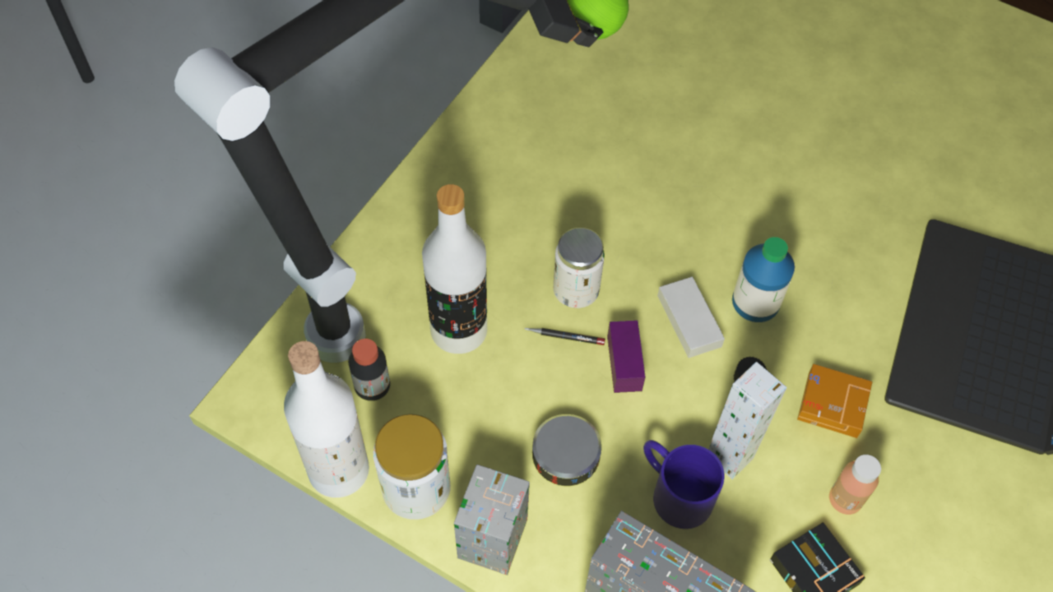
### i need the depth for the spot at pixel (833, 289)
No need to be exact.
about 160cm

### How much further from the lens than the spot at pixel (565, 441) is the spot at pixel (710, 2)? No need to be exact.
about 43cm

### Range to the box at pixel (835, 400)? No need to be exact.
about 148cm

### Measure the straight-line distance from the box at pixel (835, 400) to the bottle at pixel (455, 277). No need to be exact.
about 51cm

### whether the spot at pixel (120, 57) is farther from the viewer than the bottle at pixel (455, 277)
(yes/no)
yes

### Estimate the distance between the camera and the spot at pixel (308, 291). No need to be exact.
about 138cm

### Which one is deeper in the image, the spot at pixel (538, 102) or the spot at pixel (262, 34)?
the spot at pixel (262, 34)

